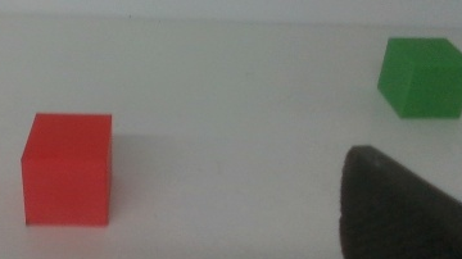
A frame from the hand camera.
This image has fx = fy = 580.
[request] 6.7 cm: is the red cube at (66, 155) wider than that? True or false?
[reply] False.
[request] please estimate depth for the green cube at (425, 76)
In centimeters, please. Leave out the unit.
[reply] 46.3
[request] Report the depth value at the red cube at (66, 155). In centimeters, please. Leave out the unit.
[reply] 33.9
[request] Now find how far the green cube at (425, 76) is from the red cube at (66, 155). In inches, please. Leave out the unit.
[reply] 11.7
